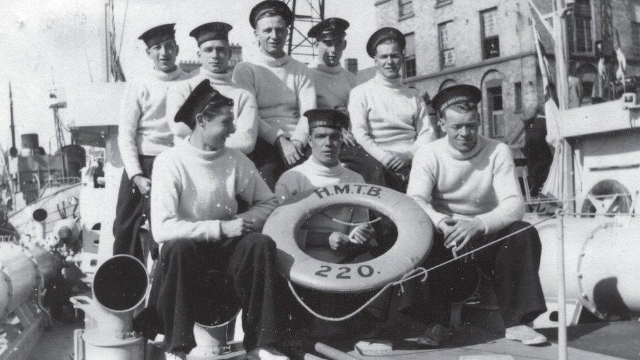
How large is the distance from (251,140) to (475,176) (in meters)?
1.44

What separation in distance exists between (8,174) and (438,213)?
73.8 feet

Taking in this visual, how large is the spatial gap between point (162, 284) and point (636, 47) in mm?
22247

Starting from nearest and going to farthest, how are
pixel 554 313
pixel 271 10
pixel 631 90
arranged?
1. pixel 271 10
2. pixel 554 313
3. pixel 631 90

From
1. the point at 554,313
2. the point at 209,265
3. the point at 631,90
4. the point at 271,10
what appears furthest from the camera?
the point at 631,90

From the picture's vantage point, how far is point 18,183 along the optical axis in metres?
36.1

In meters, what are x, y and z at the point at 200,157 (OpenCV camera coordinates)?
(-0.62, -0.12, 3.69)

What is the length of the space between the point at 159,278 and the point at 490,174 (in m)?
1.90

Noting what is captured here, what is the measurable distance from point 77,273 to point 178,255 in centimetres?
897

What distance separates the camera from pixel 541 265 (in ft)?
18.9

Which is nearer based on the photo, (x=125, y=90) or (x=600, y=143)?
(x=125, y=90)

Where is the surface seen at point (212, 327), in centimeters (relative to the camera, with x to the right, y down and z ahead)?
(-56, 76, 362)

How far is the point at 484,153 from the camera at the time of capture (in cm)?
400

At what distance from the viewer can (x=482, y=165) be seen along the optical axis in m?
3.98

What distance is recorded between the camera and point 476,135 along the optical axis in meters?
3.96

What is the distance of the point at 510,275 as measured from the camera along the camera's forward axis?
359 cm

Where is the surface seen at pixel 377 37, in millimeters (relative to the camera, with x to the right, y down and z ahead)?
(396, -987, 4855)

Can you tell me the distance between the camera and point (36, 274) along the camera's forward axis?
928 cm

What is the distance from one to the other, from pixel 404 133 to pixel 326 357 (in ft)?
6.39

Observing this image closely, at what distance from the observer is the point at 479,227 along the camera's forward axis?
11.8 ft

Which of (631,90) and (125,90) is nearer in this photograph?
(125,90)

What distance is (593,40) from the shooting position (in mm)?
21219

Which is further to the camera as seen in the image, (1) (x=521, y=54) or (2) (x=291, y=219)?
(1) (x=521, y=54)
